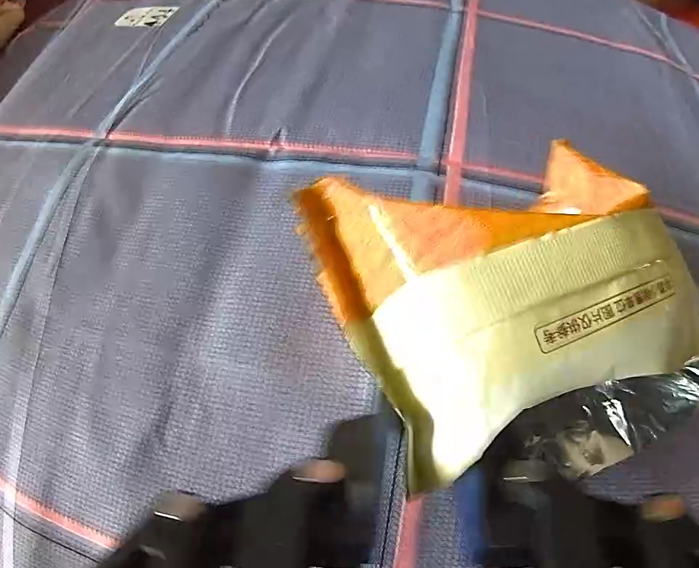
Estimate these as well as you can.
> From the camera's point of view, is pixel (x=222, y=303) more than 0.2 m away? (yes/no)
no
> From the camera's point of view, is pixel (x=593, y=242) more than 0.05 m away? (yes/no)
yes
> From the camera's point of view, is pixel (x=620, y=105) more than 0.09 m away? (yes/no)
yes
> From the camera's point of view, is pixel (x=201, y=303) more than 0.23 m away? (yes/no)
no
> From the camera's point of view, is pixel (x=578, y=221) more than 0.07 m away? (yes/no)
yes
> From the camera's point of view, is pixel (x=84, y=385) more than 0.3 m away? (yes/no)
no
